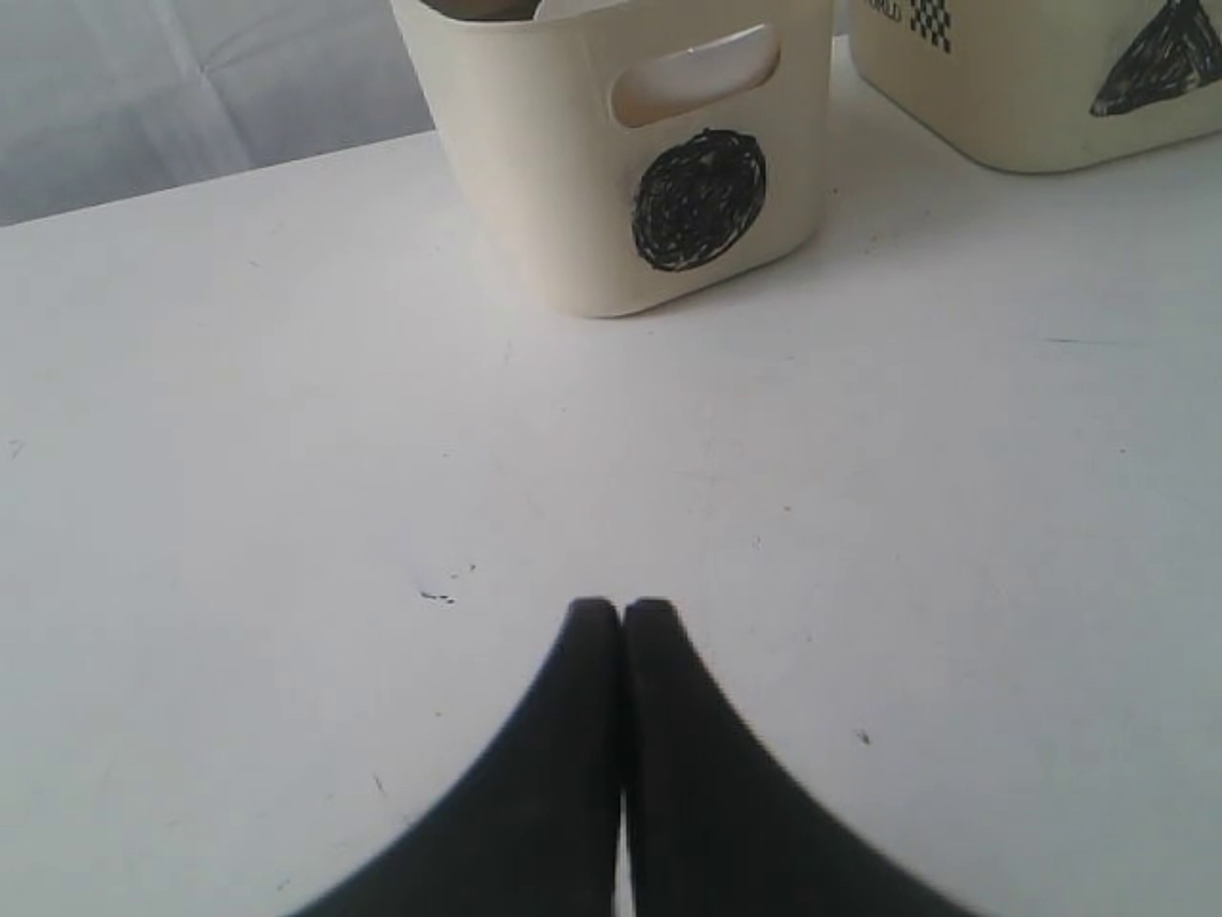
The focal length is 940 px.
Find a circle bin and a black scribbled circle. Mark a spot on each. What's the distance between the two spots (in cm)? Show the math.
Circle bin: at (631, 186), depth ~ 41.3 cm
Black scribbled circle: at (701, 191), depth ~ 42.9 cm
Offset across the image ~ 3.3 cm
Depth offset = 42.9 - 41.3 = 1.6 cm
Distance = sqrt(offset across the image**2 + depth offset**2) = sqrt(3.3**2 + 1.6**2) = 3.7 cm
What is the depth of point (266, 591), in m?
0.361
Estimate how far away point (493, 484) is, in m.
0.388
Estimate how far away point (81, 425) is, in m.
0.476
